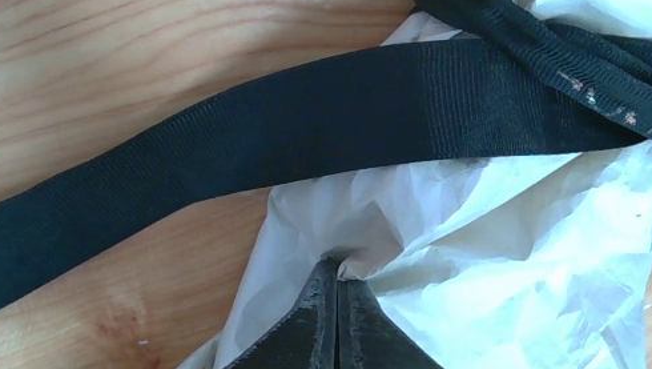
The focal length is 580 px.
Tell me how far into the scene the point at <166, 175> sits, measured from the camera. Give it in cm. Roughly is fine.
~14 cm

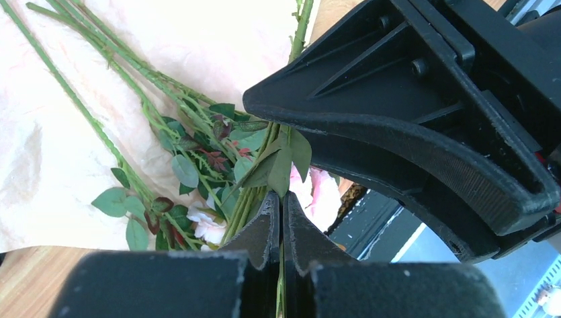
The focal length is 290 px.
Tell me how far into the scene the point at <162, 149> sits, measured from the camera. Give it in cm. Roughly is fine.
~32 cm

